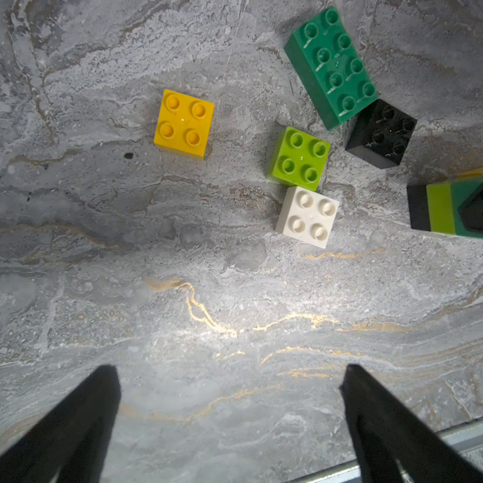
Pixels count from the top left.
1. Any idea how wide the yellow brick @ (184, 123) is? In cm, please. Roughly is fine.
3 cm
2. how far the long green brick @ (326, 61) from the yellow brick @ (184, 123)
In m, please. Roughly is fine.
0.10 m
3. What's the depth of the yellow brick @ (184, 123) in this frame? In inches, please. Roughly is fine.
7 in
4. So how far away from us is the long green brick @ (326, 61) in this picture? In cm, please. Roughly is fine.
17 cm
